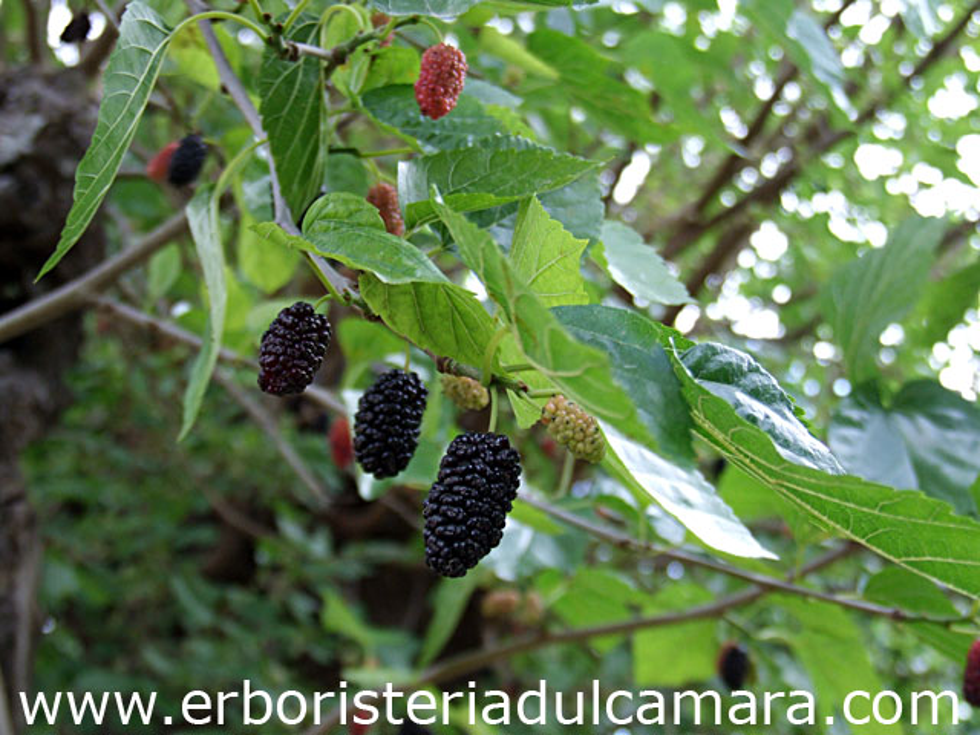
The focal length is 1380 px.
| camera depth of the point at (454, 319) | 257 millimetres |
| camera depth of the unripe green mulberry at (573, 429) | 258 millimetres |
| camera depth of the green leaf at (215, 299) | 307 millimetres |
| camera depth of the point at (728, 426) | 230 millimetres |
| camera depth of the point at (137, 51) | 269 millimetres |
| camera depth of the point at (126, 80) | 263 millimetres |
